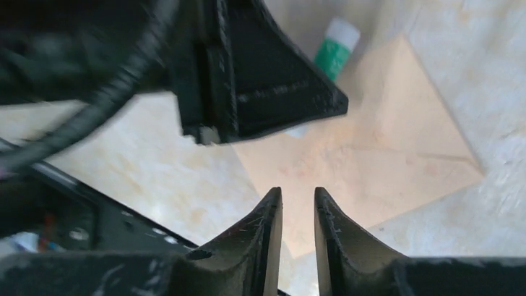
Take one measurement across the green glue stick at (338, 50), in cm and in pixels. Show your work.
True size ≈ 1.8 cm
Opposite edges: (324, 42), (349, 56)
Apparent size = √((349 − 324)² + (56 − 42)²) = 29 px
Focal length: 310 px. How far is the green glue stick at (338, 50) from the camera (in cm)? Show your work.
Depth = focal length × true size / apparent size = 310 × 1.8 / 29 = 19.2 cm
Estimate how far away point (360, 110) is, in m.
0.23
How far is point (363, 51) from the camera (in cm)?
22.1
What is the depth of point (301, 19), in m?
0.23
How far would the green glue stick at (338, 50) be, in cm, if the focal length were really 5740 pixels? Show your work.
Depth = focal length × true size / apparent size = 5740 × 1.8 / 29 = 356.3 cm
